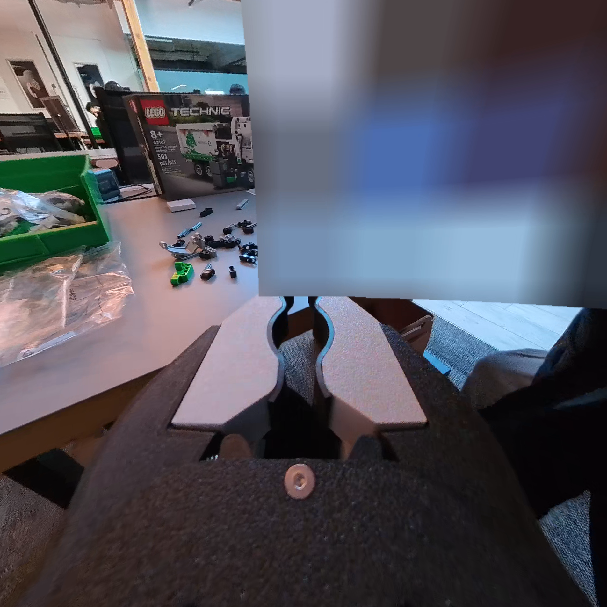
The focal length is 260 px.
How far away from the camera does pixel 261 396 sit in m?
0.070

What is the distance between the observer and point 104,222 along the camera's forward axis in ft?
1.105

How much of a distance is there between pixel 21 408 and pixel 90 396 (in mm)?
41

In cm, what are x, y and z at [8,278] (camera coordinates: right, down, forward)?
(-30.5, -2.6, 26.6)

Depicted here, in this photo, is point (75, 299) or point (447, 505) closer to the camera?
point (447, 505)

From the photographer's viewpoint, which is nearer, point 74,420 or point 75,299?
point 74,420

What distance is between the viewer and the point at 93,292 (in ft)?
0.839

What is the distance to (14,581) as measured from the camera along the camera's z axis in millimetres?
625

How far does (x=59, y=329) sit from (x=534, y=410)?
0.476 meters

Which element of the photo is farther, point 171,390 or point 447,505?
point 171,390

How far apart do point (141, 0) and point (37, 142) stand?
3903 millimetres

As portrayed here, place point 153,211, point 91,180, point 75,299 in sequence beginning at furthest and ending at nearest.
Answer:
point 153,211 > point 91,180 > point 75,299

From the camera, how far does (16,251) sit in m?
0.288

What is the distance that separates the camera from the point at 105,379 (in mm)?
186

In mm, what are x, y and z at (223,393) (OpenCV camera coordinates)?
(-22, 25, 71)

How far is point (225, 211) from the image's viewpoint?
51.4 centimetres

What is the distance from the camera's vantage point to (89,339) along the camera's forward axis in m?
0.221

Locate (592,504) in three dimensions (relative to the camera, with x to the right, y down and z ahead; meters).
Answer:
(0.357, 0.248, 0.315)

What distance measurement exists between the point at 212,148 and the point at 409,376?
2.171 feet

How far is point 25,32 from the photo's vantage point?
4.439 meters

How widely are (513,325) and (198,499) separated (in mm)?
1611

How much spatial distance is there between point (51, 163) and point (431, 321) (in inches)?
41.84

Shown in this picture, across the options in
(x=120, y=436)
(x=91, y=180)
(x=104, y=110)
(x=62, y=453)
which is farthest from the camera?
(x=104, y=110)
